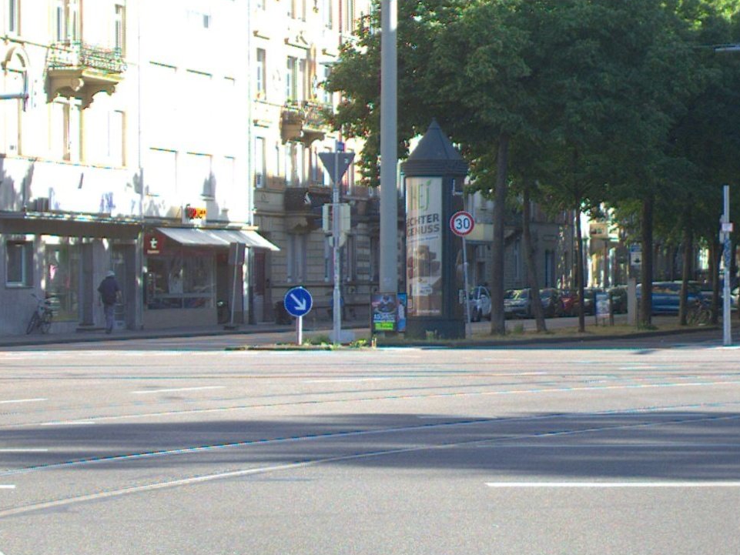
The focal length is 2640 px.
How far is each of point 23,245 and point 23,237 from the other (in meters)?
0.23

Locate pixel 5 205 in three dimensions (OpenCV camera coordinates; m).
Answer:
(-10.45, -2.07, 75.86)

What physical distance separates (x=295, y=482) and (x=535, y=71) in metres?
50.6

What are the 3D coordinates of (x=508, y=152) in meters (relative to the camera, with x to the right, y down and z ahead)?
(3.94, -3.53, 74.87)

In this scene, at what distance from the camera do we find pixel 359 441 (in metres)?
20.6

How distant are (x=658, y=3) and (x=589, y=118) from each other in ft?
11.7

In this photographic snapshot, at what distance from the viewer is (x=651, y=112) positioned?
69045 millimetres

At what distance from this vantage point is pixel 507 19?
66.4 metres

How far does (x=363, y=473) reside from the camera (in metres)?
17.6

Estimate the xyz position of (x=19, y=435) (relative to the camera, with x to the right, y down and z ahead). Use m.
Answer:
(-2.83, 1.27, 21.33)

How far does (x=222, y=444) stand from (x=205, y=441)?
227 millimetres

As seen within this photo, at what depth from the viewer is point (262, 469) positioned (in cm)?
1800

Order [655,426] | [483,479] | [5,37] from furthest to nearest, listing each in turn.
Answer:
1. [5,37]
2. [655,426]
3. [483,479]

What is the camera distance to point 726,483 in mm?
17285

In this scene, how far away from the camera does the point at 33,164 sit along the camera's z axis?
77.5 m

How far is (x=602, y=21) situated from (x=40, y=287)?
65.6 feet

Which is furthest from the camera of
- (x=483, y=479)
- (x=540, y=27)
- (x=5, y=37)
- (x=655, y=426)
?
(x=5, y=37)

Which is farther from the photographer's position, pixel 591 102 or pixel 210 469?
pixel 591 102

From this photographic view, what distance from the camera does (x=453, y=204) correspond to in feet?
213

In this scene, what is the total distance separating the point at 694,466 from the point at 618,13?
50534 millimetres

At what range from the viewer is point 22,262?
3024 inches
